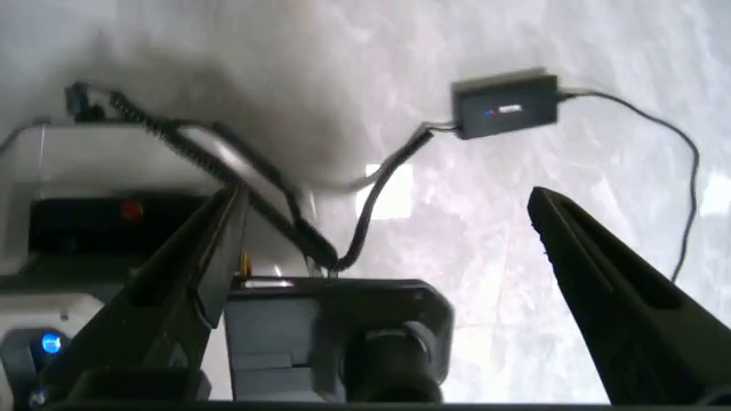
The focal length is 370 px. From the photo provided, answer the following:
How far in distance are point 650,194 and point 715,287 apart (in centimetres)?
36.6

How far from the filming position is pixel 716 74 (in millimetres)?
769

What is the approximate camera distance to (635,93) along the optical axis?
77.1 cm

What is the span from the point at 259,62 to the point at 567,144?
0.64m

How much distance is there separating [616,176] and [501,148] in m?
0.28

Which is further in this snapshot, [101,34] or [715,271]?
[715,271]

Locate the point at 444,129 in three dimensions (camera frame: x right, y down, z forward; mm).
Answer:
(162, -151, 745)

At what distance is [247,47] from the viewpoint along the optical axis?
0.67 m

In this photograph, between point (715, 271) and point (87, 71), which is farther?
point (715, 271)

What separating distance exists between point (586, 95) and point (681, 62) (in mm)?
210

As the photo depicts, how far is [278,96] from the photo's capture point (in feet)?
2.31

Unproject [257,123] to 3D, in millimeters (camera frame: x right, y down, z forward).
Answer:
(-205, -157, 721)

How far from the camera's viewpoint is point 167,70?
0.67m

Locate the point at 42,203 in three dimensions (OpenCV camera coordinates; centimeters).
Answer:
(-43.5, -0.1, 50.2)

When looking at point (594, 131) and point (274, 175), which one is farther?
point (594, 131)

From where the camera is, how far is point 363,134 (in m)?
0.75

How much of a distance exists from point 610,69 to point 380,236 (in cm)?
58.8

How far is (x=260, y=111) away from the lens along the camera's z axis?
0.71 m

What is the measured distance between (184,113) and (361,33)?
1.191 ft

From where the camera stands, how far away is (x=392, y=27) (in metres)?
0.68

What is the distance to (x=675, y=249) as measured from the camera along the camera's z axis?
0.90 metres
